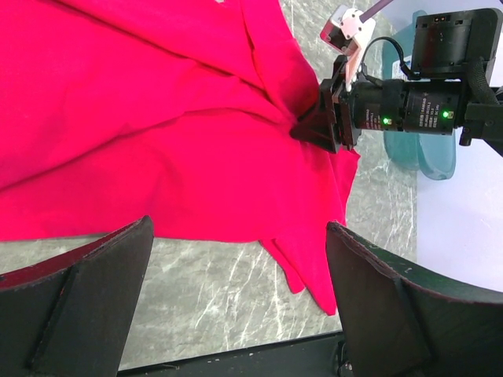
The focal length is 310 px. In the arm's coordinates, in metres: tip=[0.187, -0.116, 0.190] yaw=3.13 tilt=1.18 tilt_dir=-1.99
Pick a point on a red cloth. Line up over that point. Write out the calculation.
Red cloth: at (154, 107)
Spot straight below the gripper: (108, 226)
Gap right in the picture ≈ 0.029 m
Gap up in the picture ≈ 0.115 m
Picture right, in the arm's axes = (cos(yaw), sin(yaw)) = (cos(3.13), sin(3.13)) = (-1.000, 0.012)
Picture up, in the arm's axes = (-sin(yaw), cos(yaw)) = (-0.012, -1.000)
Move = gap right × picture right + gap up × picture up = 0.029 × (-1.000, 0.012) + 0.115 × (-0.012, -1.000) = (-0.030, -0.115) m
Target = tip + move = (0.187, -0.116) + (-0.030, -0.115) = (0.157, -0.231) m
Length of the move = √((-0.030)² + (-0.115)²) = 0.119 m
Lined up already (within 0.02 m)? 0.119 ≥ 0.02, so no
